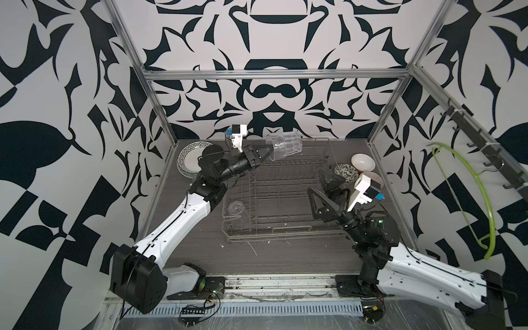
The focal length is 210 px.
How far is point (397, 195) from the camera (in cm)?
105.9
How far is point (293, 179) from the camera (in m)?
1.00
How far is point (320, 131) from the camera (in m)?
1.24
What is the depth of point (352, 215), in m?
0.51
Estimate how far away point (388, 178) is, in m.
1.12
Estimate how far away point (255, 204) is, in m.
0.93
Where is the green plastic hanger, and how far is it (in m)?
(440, 144), 0.761 m
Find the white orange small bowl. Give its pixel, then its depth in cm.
(360, 161), 109.0 cm
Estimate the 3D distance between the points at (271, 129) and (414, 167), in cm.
72.9
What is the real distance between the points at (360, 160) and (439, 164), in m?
0.34
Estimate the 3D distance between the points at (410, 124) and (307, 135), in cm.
51.4
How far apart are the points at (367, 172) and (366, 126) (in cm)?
33.4
